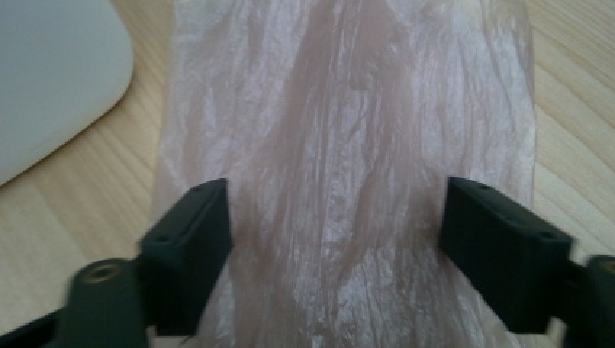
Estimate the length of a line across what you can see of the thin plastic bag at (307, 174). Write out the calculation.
True size ≈ 13.2 cm
Opposite edges: (157, 174), (533, 174)
Apparent size = 533 − 157 = 376 px
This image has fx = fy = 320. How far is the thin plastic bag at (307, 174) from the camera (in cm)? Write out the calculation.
Depth = focal length × true size ÷ apparent size = 320 × 13.2 ÷ 376 = 11.2 cm
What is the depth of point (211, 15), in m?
0.126
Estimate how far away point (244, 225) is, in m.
0.106
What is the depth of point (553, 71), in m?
0.119
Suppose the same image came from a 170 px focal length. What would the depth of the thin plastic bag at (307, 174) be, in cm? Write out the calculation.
Depth = focal length × true size ÷ apparent size = 170 × 13.2 ÷ 376 = 6.0 cm
